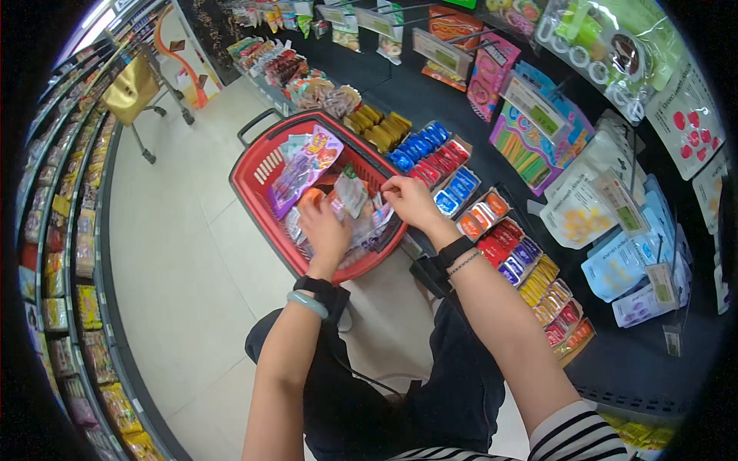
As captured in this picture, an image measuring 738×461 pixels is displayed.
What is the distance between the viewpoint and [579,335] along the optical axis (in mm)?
439

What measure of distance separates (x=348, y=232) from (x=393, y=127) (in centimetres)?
36.0

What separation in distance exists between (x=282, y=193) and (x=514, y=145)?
0.595 m

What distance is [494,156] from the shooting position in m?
0.677

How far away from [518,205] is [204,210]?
1.338 m

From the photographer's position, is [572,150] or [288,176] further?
[288,176]

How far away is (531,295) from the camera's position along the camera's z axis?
48.6cm

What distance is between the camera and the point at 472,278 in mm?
300

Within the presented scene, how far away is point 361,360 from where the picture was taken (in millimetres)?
673

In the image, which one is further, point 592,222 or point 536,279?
point 536,279

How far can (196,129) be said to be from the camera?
1.041 meters

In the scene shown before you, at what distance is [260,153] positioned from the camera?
0.591 metres

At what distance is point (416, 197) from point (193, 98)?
166.4 cm

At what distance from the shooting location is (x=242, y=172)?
1.823ft

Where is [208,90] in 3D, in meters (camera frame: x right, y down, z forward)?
(-1.091, -0.904, 1.032)

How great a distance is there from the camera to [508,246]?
521 mm

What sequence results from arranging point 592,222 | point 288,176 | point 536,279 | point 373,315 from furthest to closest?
point 373,315 > point 288,176 > point 536,279 > point 592,222

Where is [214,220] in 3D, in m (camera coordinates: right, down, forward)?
(-0.759, -0.046, 0.912)

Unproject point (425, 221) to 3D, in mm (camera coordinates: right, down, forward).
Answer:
(72, -13, 348)

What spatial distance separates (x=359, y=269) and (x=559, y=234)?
16.09 inches

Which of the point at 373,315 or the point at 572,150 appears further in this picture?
the point at 373,315

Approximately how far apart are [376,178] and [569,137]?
45.6cm

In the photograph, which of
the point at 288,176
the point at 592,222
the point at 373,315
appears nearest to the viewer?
the point at 592,222
